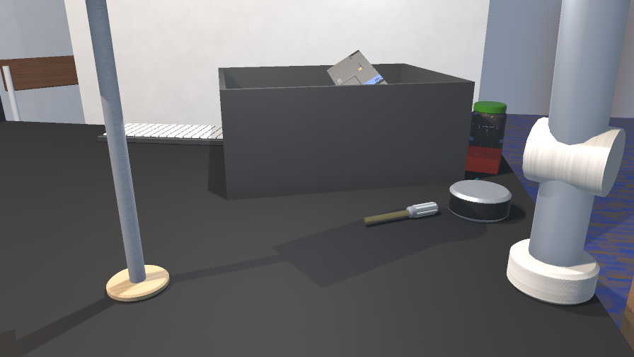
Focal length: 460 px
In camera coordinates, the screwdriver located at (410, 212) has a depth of 645 millimetres.
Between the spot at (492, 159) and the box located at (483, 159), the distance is 15 millimetres.
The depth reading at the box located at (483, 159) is 830 millimetres.
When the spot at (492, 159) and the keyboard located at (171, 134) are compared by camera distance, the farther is the keyboard located at (171, 134).
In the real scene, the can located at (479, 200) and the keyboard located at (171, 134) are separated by 702 millimetres, point to point.
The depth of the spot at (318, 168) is 730 millimetres.
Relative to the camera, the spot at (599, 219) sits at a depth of 2506 millimetres.
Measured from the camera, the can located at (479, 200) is 628 millimetres away.
